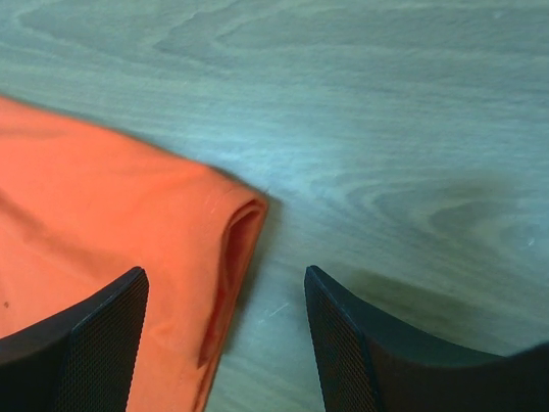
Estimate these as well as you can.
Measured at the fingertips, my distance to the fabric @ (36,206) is 0.174m.
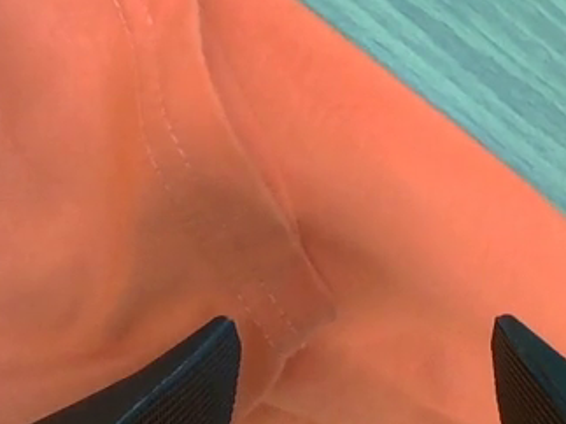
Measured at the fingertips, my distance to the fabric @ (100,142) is 0.082m.
